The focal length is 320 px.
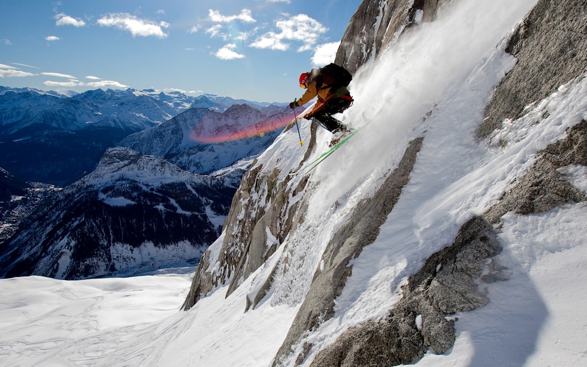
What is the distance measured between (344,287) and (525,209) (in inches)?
171

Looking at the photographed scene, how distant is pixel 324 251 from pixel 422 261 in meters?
4.97

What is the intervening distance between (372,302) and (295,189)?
1496cm

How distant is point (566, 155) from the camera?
581cm

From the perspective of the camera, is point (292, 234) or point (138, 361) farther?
point (138, 361)

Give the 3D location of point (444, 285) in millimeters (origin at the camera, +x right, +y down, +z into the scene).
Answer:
(2713, 1840, 5635)

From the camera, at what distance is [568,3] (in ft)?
26.0

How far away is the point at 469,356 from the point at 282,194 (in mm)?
19487

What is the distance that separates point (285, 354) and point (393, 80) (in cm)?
1209

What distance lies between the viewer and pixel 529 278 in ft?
15.8

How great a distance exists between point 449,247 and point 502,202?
1.29 metres

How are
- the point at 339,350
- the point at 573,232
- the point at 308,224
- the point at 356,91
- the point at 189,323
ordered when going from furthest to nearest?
the point at 189,323 → the point at 356,91 → the point at 308,224 → the point at 339,350 → the point at 573,232

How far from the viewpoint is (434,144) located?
9.77m

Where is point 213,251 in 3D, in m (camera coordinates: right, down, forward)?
(-10.94, 9.25, 42.28)

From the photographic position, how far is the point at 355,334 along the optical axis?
641cm

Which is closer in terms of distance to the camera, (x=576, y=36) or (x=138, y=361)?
(x=576, y=36)

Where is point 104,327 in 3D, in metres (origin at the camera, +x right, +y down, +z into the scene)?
(-29.72, 22.74, 48.00)

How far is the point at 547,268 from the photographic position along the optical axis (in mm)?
4754

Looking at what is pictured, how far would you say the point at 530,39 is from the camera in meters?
8.76

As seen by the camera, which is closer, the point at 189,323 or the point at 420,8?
the point at 420,8

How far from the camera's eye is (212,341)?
50.2 feet

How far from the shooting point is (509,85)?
343 inches

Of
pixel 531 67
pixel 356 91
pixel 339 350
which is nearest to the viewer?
pixel 339 350
